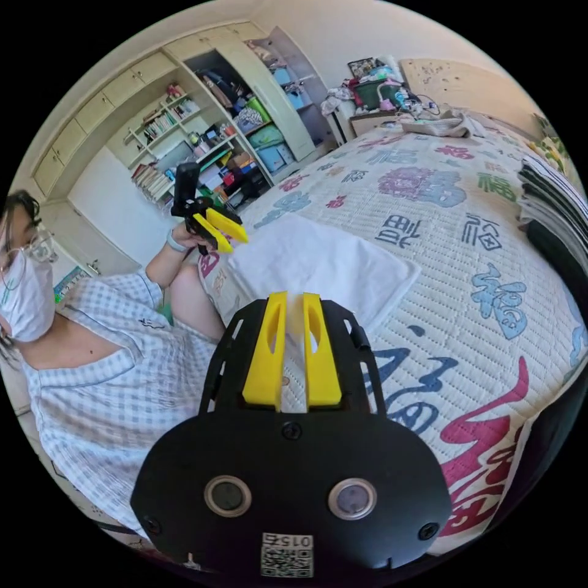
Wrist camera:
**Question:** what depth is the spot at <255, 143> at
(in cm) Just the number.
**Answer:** 158.7

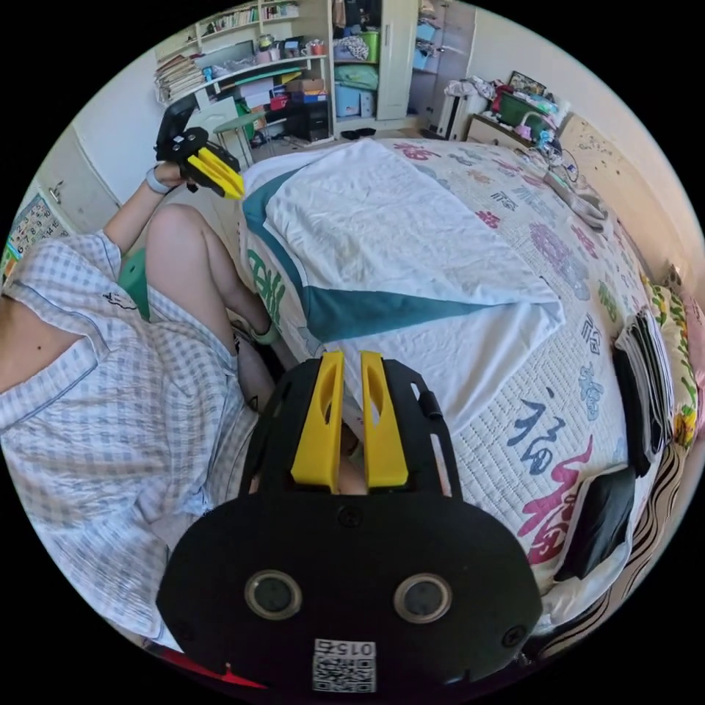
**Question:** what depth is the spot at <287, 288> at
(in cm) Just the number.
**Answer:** 27.8

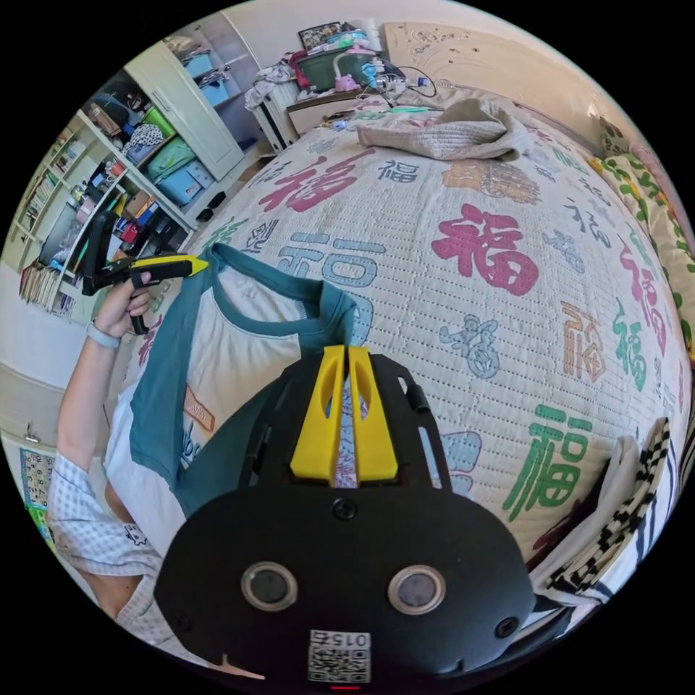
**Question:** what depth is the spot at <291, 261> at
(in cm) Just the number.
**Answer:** 23.1

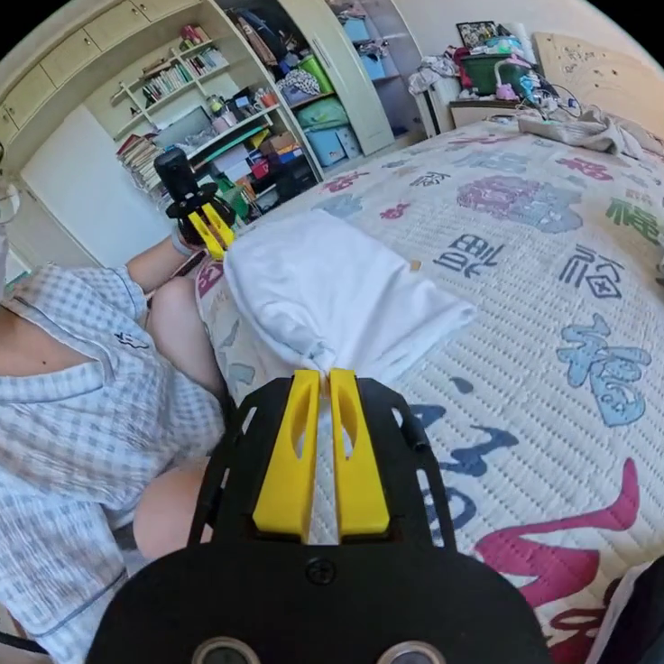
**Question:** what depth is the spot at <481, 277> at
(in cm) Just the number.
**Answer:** 21.4

